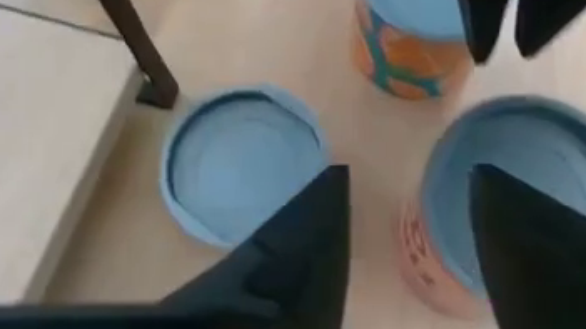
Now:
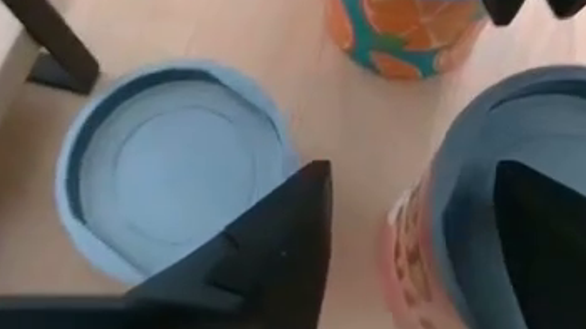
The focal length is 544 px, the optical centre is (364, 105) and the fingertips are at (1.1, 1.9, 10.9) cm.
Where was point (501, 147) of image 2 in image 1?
[474, 154]
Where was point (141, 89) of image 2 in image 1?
[215, 107]
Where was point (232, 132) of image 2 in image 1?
[283, 138]
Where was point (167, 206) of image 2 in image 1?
[240, 190]
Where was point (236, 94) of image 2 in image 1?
[285, 110]
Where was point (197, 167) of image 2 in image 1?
[258, 164]
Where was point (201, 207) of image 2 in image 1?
[264, 190]
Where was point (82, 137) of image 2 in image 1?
[175, 144]
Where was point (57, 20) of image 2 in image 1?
[156, 55]
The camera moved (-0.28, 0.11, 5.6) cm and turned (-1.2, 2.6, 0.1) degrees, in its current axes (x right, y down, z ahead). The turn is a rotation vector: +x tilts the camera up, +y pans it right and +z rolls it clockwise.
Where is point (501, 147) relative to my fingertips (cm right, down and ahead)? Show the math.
In image 1: (474, 154)
Lens distortion: small
With the camera's turn undone = (474, 154) rotated by (1.2, -2.6, -0.1) degrees = (448, 142)
Disparity in x = 448 - 501 = -53 px
Pixels from centre = 448 - 364 = 84 px
Depth = (focal length * move right - pixels from centre * move ahead) / disparity = (544 * (-0.28) - 84 * 5.6) / (-53) = (-152.32 - 470.4) / (-53) = -622.72 / (-53) = 11.7 cm
Right of the camera = (x - centre x) * depth / focal length = (501 - 364) * 11.7 / 544 = 2.9 cm
Down from the camera = (y - centre y) * depth / focal length = (147 - 105) * 11.7 / 544 = 0.9 cm
From the fingertips = (right, down, depth) - fingertips = (2.9, 0.9, 11.7) - (1.1, 1.9, 10.9) = (1.8, -1.0, 0.8) cm
Between the fingers? maybe
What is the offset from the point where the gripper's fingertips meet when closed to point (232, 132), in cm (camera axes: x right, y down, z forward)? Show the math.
In image 1: (283, 138)
Lens distortion: small
With the camera's turn undone = (283, 138) rotated by (1.2, -2.6, -0.1) degrees = (258, 127)
Disparity in x = 258 - 232 = 26 px
Pixels from centre = 258 - 364 = -106 px
Depth = (focal length * move right - pixels from centre * move ahead) / disparity = (544 * (-0.28) - (-106) * 5.6) / 26 = (-152.32 - (-593.6)) / 26 = 441.28 / 26 = 17.0 cm
Right of the camera = (x - centre x) * depth / focal length = (232 - 364) * 17.0 / 544 = -4.1 cm
Down from the camera = (y - centre y) * depth / focal length = (132 - 105) * 17.0 / 544 = 0.8 cm
From the fingertips = (right, down, depth) - fingertips = (-4.1, 0.8, 17.0) - (1.1, 1.9, 10.9) = (-5.2, -1.1, 6.1) cm
Between the fingers? no
